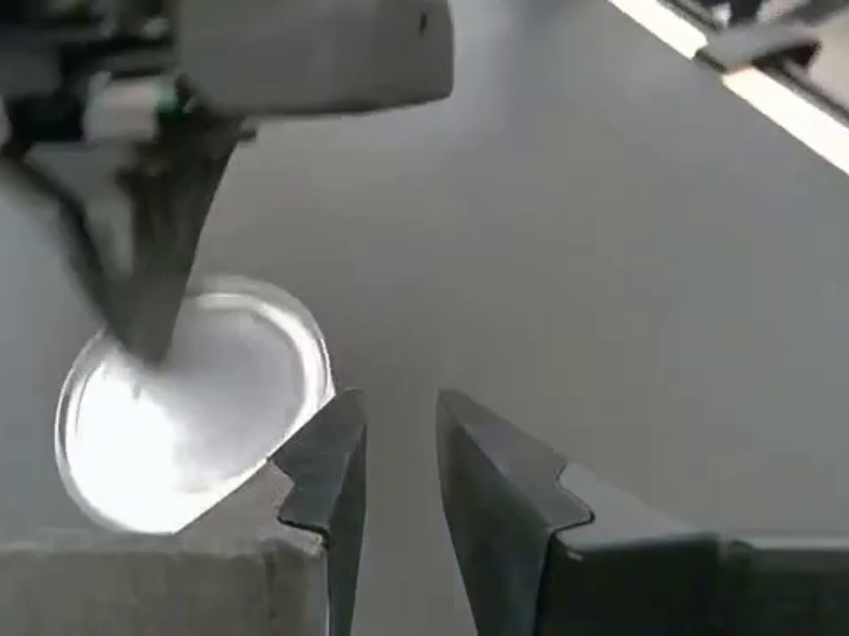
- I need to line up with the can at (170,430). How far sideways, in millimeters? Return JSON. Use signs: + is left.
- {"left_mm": 67}
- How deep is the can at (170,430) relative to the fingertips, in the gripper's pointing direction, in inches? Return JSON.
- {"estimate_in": 2.6}
